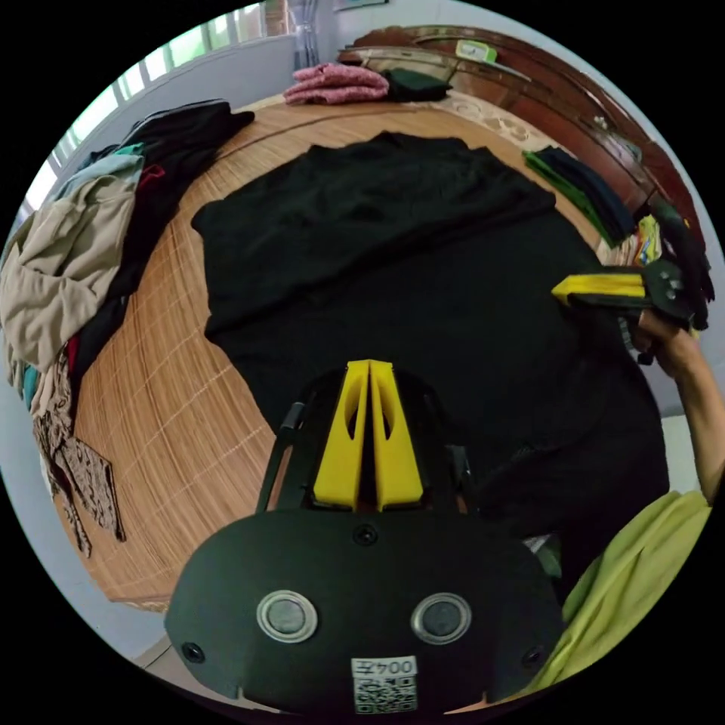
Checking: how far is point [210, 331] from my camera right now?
Approx. 19.3 centimetres
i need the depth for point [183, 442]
Approx. 18.0 centimetres
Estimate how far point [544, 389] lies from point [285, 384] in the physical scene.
Approx. 27.6 centimetres
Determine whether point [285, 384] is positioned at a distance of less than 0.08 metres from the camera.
No
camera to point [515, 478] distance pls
Approx. 17.2 centimetres
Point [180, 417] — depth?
Approx. 18.6 centimetres
